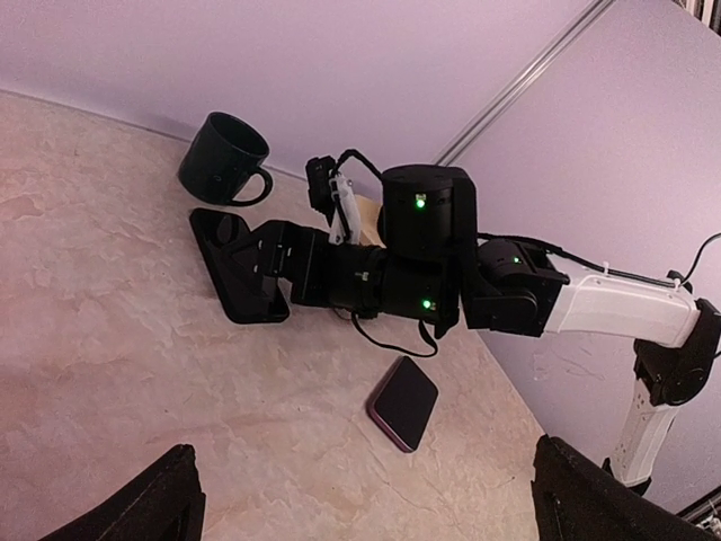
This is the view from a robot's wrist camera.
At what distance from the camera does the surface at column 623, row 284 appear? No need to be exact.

299 mm

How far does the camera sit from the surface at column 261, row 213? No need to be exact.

528 mm

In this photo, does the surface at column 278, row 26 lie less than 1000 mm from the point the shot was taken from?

yep

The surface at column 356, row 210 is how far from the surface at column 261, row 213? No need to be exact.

216 mm

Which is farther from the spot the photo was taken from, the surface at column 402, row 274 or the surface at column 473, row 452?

the surface at column 473, row 452

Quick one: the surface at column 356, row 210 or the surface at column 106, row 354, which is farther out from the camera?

the surface at column 356, row 210

